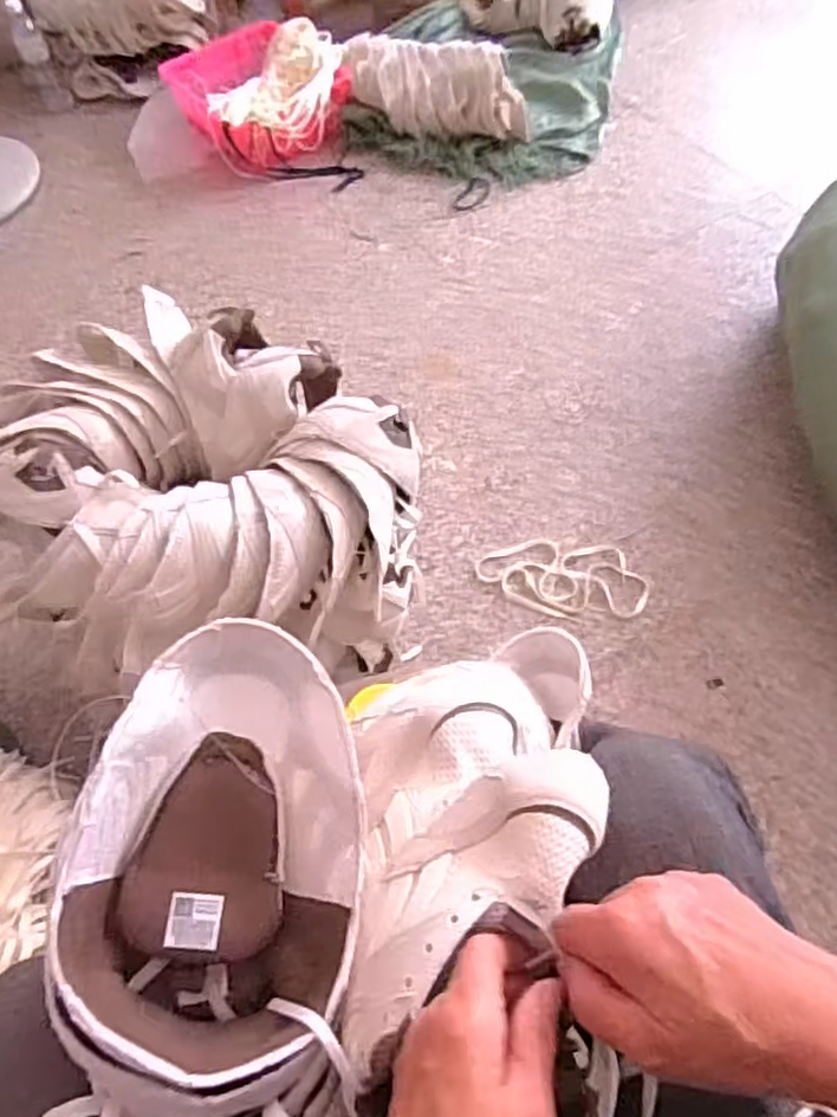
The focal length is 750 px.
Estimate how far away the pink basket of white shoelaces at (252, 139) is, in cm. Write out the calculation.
Opposite edges: (201, 135), (345, 67)
True span ≈ 34.0 cm
Span in pixels = √((345 - 201)² + (135 - 67)²) = 159 px
Depth = focal length · true span / span in pixels = 750 · 34.0 / 159 = 160.4 cm
